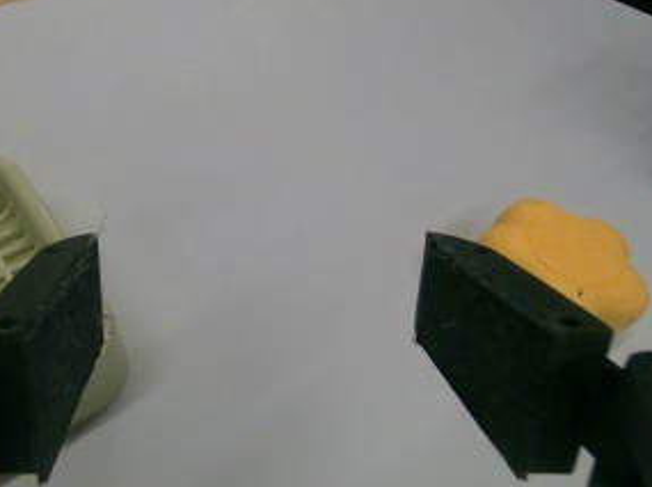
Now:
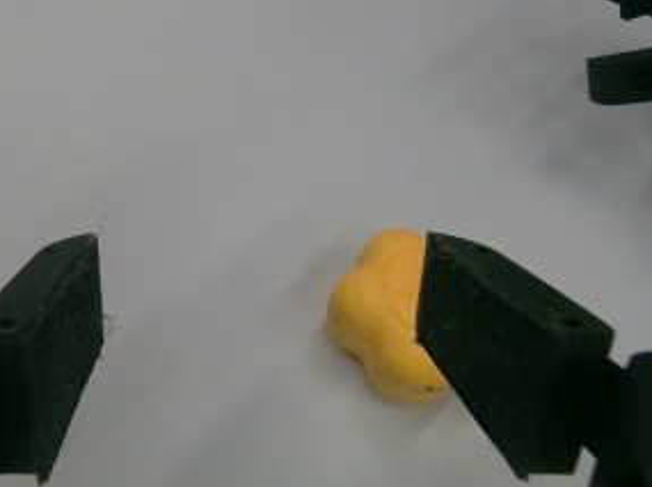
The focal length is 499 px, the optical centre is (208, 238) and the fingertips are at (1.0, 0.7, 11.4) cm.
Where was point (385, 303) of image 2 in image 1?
[530, 252]
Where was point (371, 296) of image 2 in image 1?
[516, 244]
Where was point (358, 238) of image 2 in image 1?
[485, 214]
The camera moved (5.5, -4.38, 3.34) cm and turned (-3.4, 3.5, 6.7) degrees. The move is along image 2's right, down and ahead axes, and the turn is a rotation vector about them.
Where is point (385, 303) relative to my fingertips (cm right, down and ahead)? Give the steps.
Match in image 1: (530, 252)
Lens distortion: small
Corrected for the turn = (530, 252) rotated by (3.4, -3.5, -6.7) degrees = (487, 188)
Disparity in y = 188 - 303 = -115 px
Pixels from centre = 188 - 238 = -50 px
Depth = (focal length × move down - pixels from centre × move ahead) / disparity = (499 × (-4.38) - (-50) × 3.34) / (-115) = (-2185.62 - (-167)) / (-115) = -2018.62 / (-115) = 17.6 cm
Right of the camera = (x - centre x) × depth / focal length = (385 - 208) × 17.6 / 499 = 6.2 cm
Down from the camera = (y - centre y) × depth / focal length = (303 - 238) × 17.6 / 499 = 2.3 cm
Offset = (right, down, depth) - fingertips = (6.2, 2.3, 17.6) - (1.0, 0.7, 11.4) = (5.2, 1.6, 6.2) cm
Between the fingers? no
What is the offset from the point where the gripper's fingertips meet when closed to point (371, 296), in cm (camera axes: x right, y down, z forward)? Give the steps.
Match in image 1: (516, 244)
Lens distortion: small
Corrected for the turn = (516, 244) rotated by (3.4, -3.5, -6.7) degrees = (473, 182)
Disparity in y = 182 - 296 = -114 px
Pixels from centre = 182 - 238 = -56 px
Depth = (focal length × move down - pixels from centre × move ahead) / disparity = (499 × (-4.38) - (-56) × 3.34) / (-114) = (-2185.62 - (-187.04)) / (-114) = -1998.58 / (-114) = 17.5 cm
Right of the camera = (x - centre x) × depth / focal length = (371 - 208) × 17.5 / 499 = 5.7 cm
Down from the camera = (y - centre y) × depth / focal length = (296 - 238) × 17.5 / 499 = 2.0 cm
Offset = (right, down, depth) - fingertips = (5.7, 2.0, 17.5) - (1.0, 0.7, 11.4) = (4.7, 1.3, 6.1) cm
Between the fingers? no
